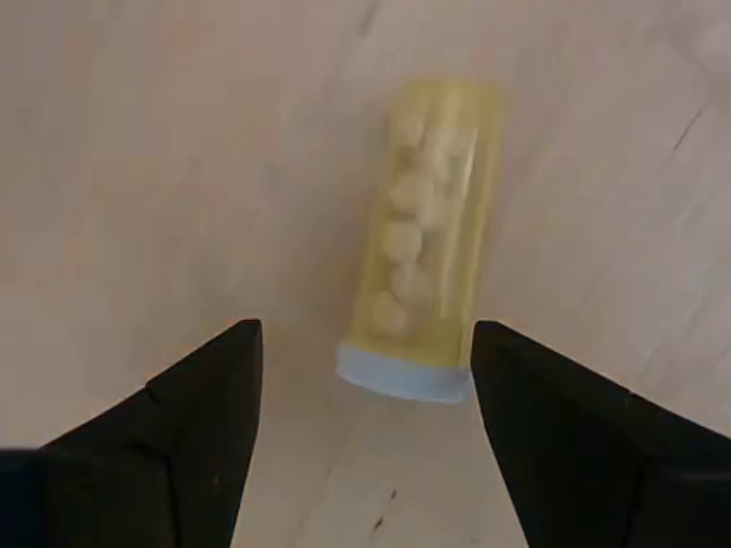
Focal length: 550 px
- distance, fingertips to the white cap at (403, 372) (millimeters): 10
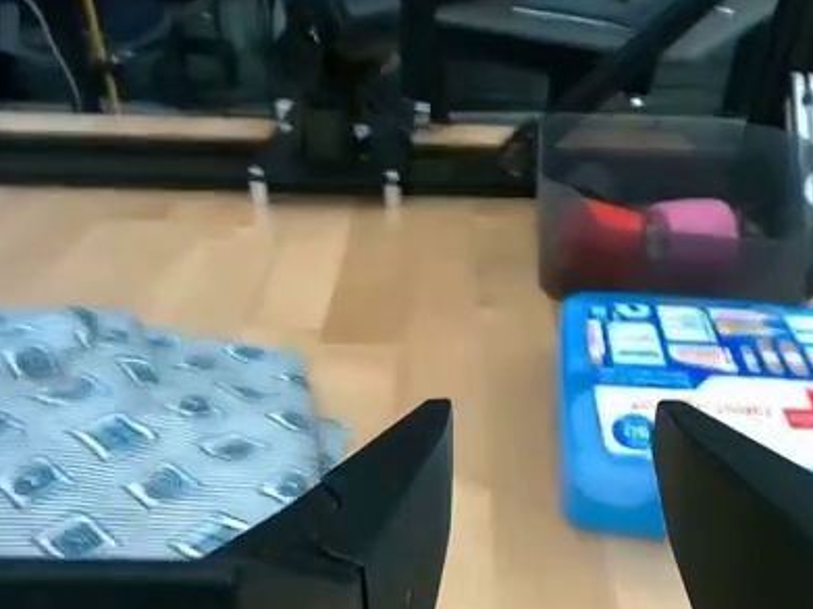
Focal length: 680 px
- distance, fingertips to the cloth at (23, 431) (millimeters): 217
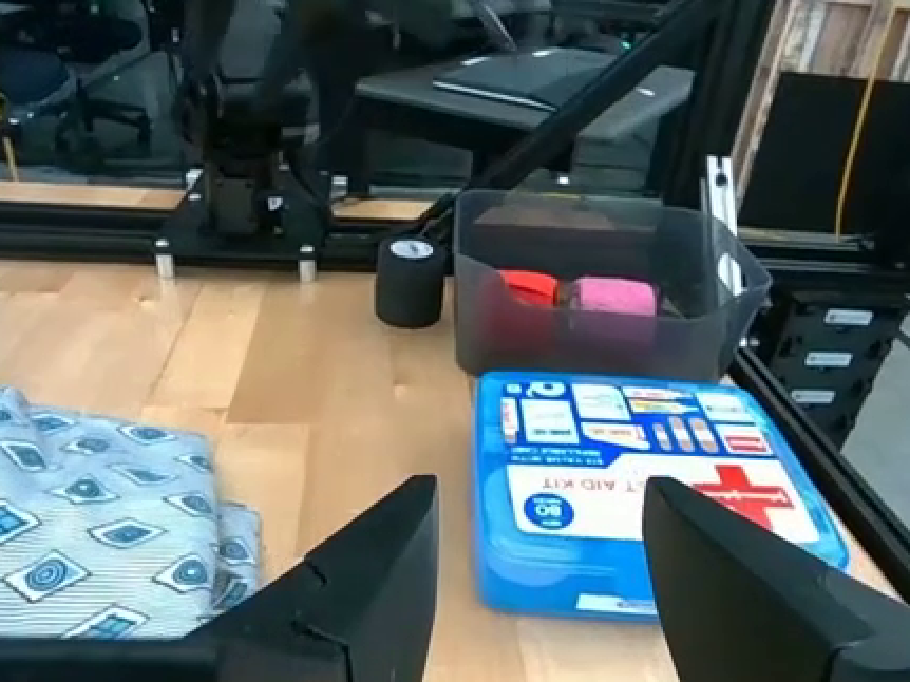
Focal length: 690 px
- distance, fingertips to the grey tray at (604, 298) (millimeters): 350
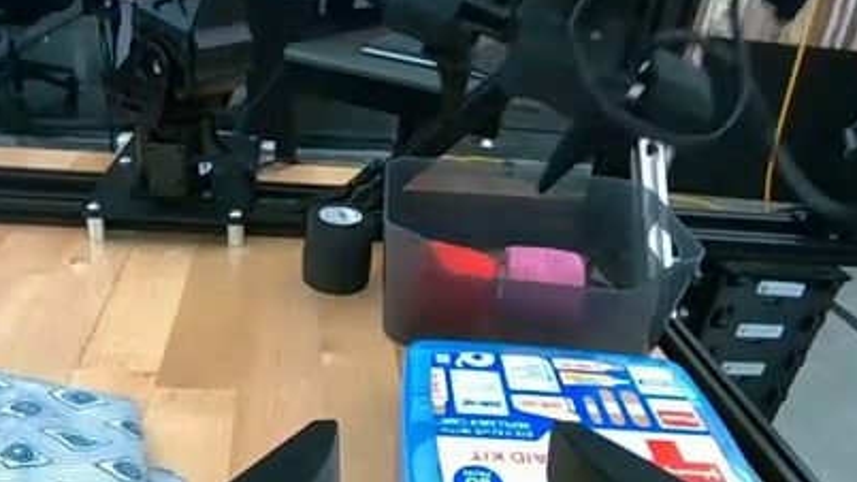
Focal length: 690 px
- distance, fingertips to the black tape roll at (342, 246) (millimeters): 375
